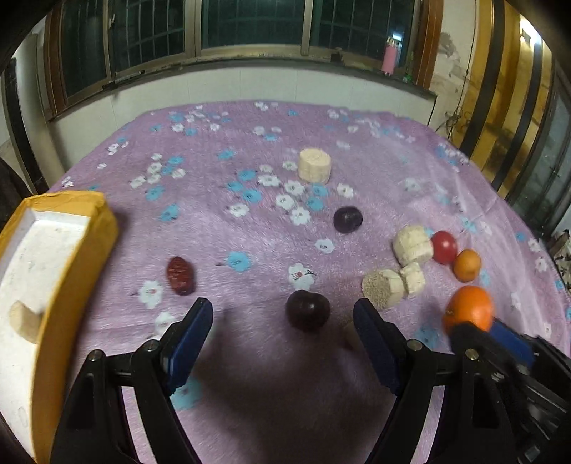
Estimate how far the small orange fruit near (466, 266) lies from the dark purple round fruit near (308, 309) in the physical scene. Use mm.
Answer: 147 millimetres
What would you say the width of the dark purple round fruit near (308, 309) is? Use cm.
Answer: 2.6 centimetres
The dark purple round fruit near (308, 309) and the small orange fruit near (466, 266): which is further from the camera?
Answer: the small orange fruit
